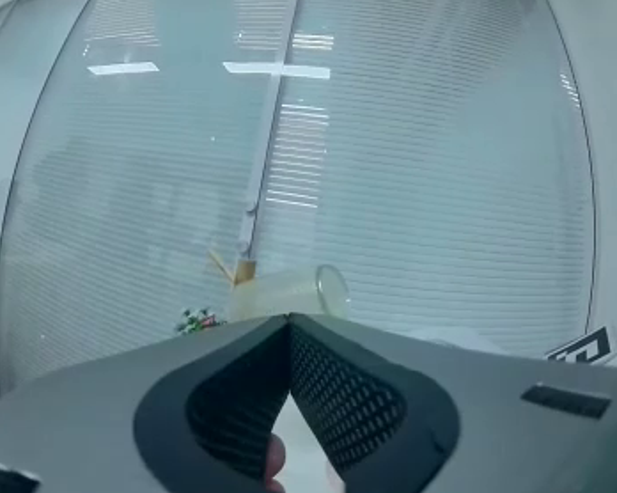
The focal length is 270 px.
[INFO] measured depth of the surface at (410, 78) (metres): 0.654
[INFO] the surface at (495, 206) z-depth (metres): 0.658
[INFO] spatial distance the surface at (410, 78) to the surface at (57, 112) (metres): 1.299
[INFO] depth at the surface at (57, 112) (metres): 0.704
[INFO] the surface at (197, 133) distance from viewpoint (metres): 0.685
